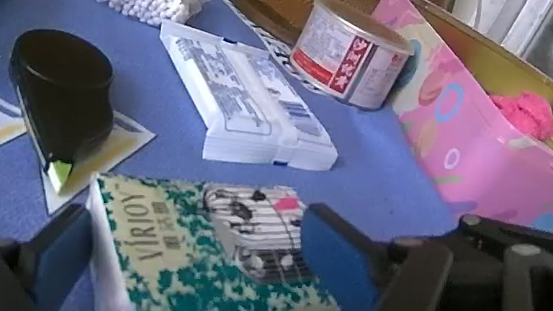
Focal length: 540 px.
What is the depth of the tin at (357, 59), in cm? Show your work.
Actual span ~ 8.0 cm
Opposite edges: (300, 31), (396, 79)
Span in pixels = sqrt((396 - 300)**2 + (79 - 31)**2) = 107 px
Depth = focal length * actual span / span in pixels = 540 * 8.0 / 107 = 40.4 cm
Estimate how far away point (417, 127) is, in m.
0.36
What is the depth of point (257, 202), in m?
0.16
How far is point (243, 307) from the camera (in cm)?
12.8
